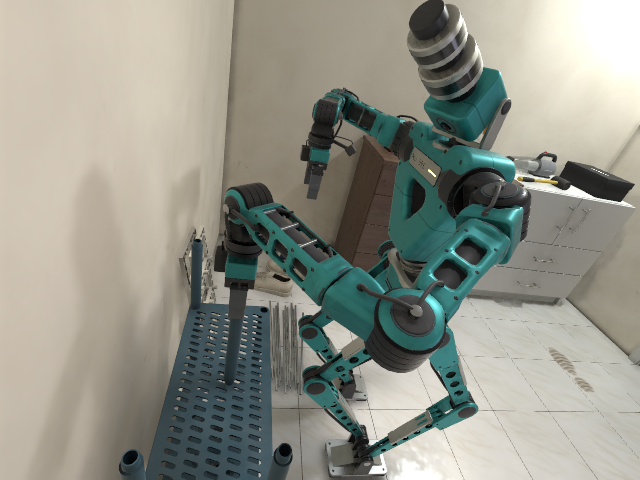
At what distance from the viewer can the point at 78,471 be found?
1.566ft

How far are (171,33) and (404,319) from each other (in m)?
0.701

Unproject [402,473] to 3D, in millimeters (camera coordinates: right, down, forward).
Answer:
(294, 833, 1175)

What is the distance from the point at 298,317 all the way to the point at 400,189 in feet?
3.487

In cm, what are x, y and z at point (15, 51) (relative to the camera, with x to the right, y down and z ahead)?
(-24.4, -15.1, 26.4)

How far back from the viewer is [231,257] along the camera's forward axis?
53.5 centimetres

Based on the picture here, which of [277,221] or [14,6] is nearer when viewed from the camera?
[14,6]

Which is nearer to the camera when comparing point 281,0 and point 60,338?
point 60,338

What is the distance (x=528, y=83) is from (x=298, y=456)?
87.92 inches

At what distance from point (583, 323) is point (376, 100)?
204.1cm

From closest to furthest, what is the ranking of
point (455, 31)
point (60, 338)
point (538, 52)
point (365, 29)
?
point (60, 338) → point (455, 31) → point (365, 29) → point (538, 52)

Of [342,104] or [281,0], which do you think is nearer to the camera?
[342,104]

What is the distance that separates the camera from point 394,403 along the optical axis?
1.408 metres

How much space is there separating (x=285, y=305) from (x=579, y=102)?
84.24 inches

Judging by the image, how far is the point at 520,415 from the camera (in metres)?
1.495

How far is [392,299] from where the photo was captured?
0.377 metres

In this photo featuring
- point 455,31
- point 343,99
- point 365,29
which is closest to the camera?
point 455,31

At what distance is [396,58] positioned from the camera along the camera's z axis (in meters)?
1.758

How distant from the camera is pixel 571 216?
6.154 feet

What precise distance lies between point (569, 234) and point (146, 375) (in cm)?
231.2

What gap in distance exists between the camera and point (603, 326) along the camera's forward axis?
2.197 m

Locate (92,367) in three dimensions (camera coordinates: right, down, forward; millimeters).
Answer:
(-333, 186, 482)

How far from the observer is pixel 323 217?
2.226m
